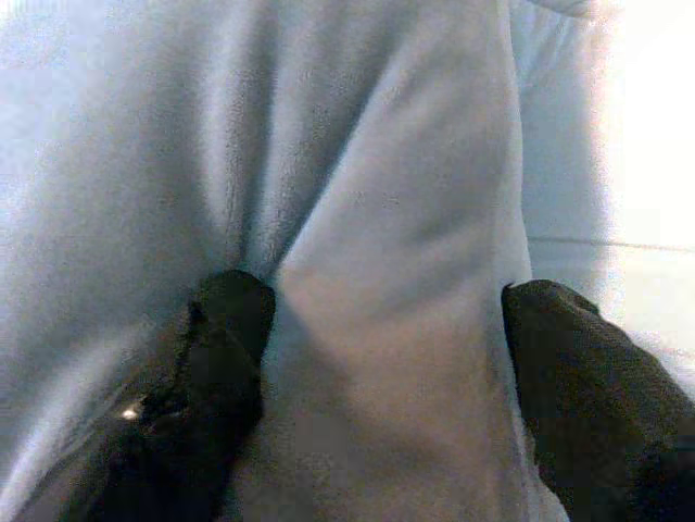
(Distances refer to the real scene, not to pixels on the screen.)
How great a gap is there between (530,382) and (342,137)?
0.208ft

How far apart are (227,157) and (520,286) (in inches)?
2.67

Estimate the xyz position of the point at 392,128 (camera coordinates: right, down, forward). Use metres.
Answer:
(0.010, -0.028, 0.097)

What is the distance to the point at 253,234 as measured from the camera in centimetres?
9.7

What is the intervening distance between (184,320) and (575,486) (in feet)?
0.223

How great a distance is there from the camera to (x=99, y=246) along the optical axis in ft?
0.267

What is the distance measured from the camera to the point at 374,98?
3.83 inches

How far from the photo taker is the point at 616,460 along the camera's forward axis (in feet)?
0.201

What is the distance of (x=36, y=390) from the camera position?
2.96 inches

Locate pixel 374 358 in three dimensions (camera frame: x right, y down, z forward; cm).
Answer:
(0.5, 2.0, 8.8)

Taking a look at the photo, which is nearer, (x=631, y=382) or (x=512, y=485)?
(x=631, y=382)

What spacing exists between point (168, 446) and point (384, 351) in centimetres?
4.3

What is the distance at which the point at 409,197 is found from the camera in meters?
0.096

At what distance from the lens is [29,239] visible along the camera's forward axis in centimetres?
7.8

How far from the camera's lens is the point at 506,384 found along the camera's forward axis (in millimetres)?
90

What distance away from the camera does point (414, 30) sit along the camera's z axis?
10.0 cm

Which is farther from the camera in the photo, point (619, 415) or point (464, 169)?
point (464, 169)

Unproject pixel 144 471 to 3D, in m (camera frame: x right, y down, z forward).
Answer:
(-0.026, 0.028, 0.057)

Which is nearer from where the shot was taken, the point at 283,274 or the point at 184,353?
the point at 184,353

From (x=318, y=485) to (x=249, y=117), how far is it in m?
0.074
